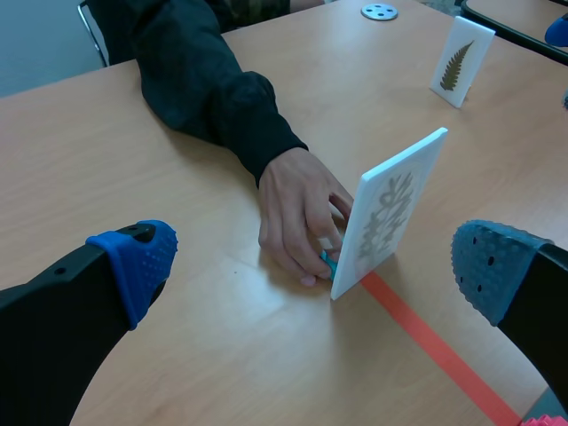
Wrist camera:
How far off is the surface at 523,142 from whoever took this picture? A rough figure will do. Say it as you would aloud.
four hundred sixty-five millimetres
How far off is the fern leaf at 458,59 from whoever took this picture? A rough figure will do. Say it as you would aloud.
four hundred fifty-four millimetres
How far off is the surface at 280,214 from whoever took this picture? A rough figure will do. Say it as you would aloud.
three hundred twenty-eight millimetres
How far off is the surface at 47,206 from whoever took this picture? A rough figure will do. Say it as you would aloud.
three hundred seventy-seven millimetres
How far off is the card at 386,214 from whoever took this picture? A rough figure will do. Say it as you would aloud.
two hundred sixty-six millimetres
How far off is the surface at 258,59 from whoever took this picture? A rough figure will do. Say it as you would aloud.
five hundred sixty-eight millimetres
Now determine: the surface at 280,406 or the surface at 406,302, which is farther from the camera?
the surface at 406,302
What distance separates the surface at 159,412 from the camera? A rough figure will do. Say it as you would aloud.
two hundred sixty-two millimetres
